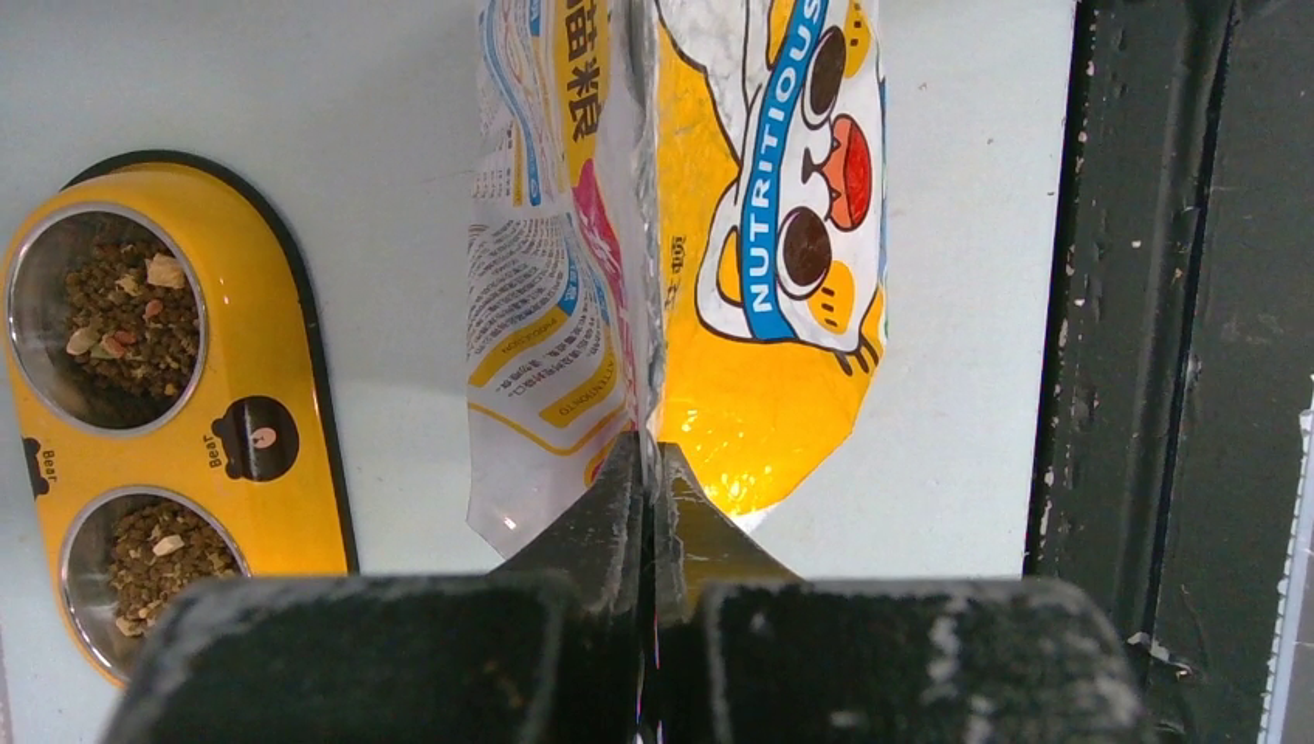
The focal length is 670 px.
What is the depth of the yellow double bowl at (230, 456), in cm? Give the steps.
True size ~ 18.7 cm
Edges: (24, 442), (321, 381)
Apparent size = sqrt((321 - 24)**2 + (442 - 381)**2) = 303 px
Distance from the camera = focal length * true size / apparent size = 670 * 18.7 / 303 = 41.3 cm
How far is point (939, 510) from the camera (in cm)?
37.3
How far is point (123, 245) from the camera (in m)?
0.412
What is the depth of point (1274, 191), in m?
0.324
